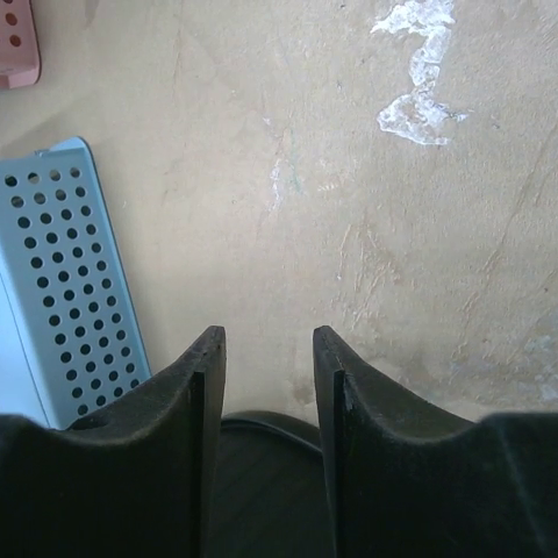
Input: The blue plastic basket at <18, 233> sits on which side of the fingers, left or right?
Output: left
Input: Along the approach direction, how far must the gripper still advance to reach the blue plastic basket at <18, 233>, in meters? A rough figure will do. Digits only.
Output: 0.15
